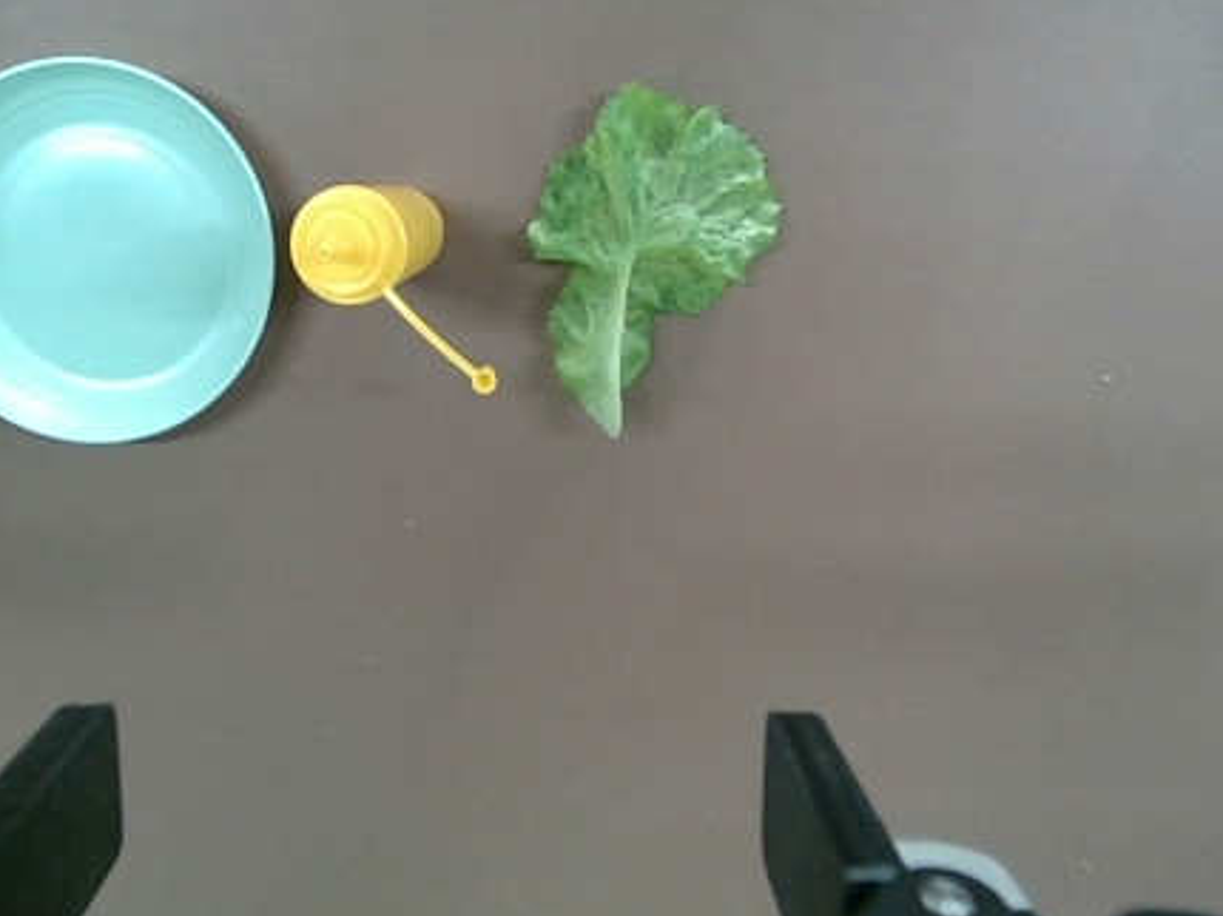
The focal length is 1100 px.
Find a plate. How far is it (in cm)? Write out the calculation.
Position in the image: (83, 220)
Edges: (86, 58), (86, 442)
Apparent size = 442 - 58 = 384 px
Real size ≈ 19.9 cm
Depth = focal length × real size / apparent size = 1100 × 19.9 / 384 = 57.0 cm
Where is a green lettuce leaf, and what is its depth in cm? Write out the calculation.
Position in the image: (661, 206)
Edges: (553, 339), (729, 123)
Apparent size = √((729 - 553)² + (339 - 123)²) = 279 px
Real size ≈ 14.1 cm
Depth = focal length × real size / apparent size = 1100 × 14.1 / 279 = 55.6 cm
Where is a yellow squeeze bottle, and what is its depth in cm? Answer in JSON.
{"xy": [362, 240], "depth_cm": 43.1}
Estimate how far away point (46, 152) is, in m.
0.576
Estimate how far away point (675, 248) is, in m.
0.557
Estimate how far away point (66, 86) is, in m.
0.562
